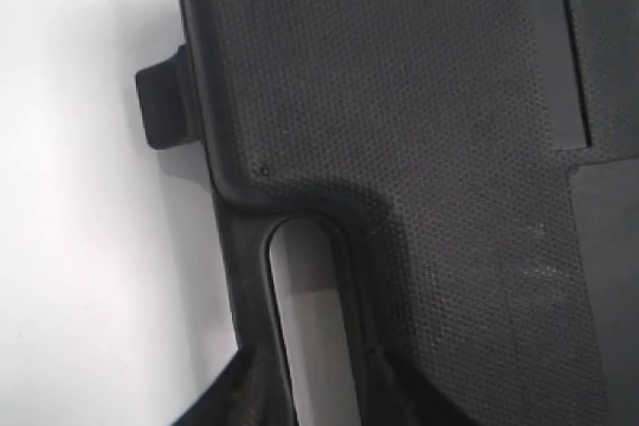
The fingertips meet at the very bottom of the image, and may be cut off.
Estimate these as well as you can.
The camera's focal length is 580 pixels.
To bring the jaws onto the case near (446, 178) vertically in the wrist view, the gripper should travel 32 mm up.
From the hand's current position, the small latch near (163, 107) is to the left.
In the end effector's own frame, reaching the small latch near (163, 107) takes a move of 52 mm left, 50 mm up and 101 mm forward.
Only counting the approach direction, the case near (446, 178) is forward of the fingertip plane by 75 mm.
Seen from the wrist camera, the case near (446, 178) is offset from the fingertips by 39 mm right.
